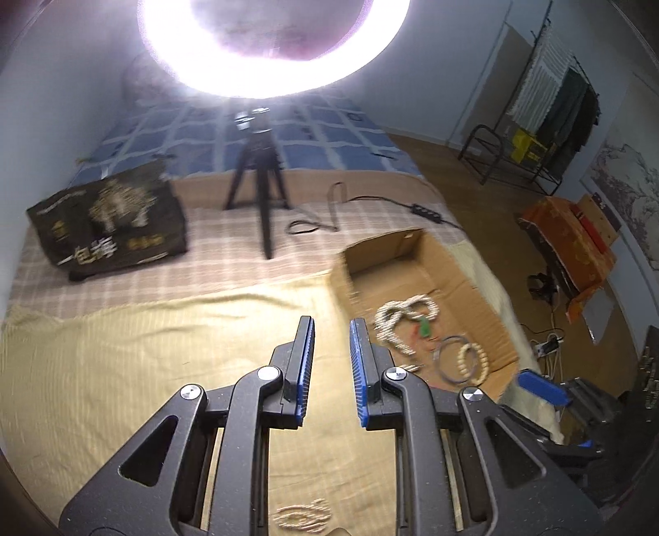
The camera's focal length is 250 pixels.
Measured from the camera, the spot at (213, 208) is 394 millimetres away.
The picture puts the spot at (216, 66) at a depth of 169 millimetres.
The spot at (372, 174) has a depth from the camera of 565 millimetres.
